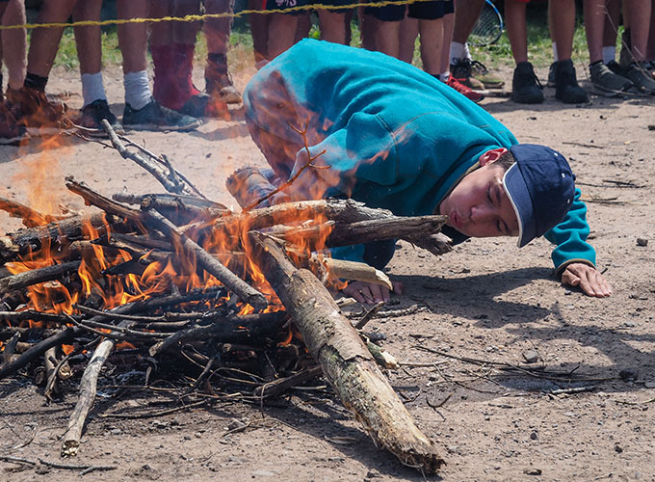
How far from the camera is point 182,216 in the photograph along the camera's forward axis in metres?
5.80

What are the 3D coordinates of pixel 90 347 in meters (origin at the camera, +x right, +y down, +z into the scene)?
(-0.78, 0.35, 5.11)

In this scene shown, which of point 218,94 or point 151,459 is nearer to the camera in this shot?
point 151,459

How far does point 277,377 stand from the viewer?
5039mm

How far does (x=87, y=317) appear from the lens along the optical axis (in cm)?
526

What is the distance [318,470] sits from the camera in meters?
4.02

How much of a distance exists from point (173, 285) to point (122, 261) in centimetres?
26

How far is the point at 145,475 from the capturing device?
397 centimetres

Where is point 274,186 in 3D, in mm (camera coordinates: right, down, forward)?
(-271, -276, 7902)

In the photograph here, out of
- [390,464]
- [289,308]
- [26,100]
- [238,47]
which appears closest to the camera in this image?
[390,464]

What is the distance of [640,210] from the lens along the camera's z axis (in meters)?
8.96

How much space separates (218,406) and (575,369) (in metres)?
1.35

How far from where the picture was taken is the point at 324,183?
6727 millimetres

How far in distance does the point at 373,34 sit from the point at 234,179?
4.63 metres

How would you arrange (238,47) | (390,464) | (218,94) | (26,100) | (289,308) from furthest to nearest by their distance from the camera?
1. (238,47)
2. (218,94)
3. (26,100)
4. (289,308)
5. (390,464)

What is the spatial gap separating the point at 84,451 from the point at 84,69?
7487 millimetres

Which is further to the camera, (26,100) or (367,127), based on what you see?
(26,100)

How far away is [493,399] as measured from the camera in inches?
197

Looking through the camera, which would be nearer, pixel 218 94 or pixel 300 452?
pixel 300 452

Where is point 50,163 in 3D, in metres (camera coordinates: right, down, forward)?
(-1.80, -0.50, 10.12)

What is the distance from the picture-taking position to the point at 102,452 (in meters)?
4.21

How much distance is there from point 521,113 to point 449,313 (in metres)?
7.36

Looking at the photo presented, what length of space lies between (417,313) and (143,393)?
1.84 m
